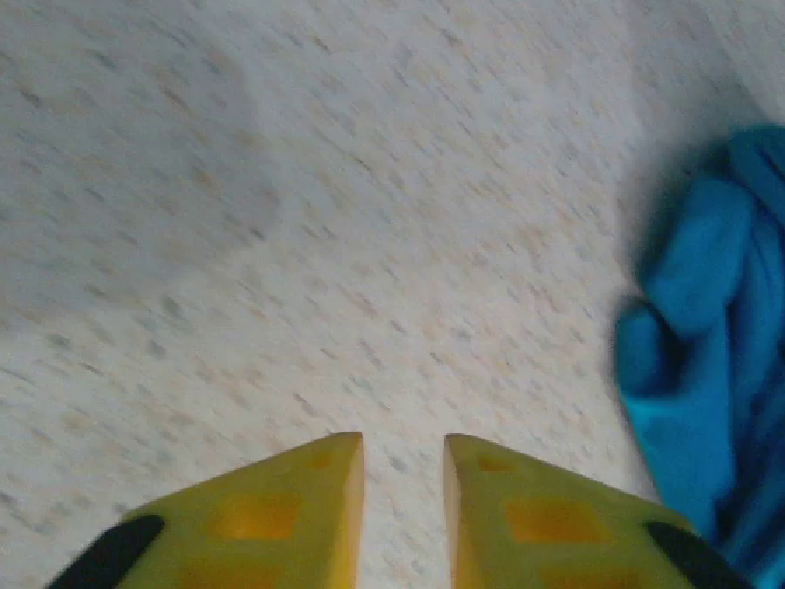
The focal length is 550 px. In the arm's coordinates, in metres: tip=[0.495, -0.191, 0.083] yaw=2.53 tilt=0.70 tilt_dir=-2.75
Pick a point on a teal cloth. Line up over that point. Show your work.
Teal cloth: pixel (729, 355)
Spot straight below the gripper: (308, 407)
Offset right in the image ≈ 0.142 m
Offset up in the image ≈ 0.012 m
Image right, in the arm's axes = (cos(yaw), sin(yaw)) = (cos(2.53), sin(2.53)) = (-0.819, 0.574)
Image up, in the arm's axes = (-sin(yaw), cos(yaw)) = (-0.574, -0.819)
Move = offset right × image right + offset up × image up = 0.142 × (-0.819, 0.574) + 0.012 × (-0.574, -0.819) = (-0.123, 0.072) m
Target = tip + move = (0.495, -0.191) + (-0.123, 0.072) = (0.372, -0.119) m
Length of the move = √((-0.123)² + 0.072²) = 0.143 m
Lined up before the move (within 0.02 m)? 0.143 ≥ 0.02, so no
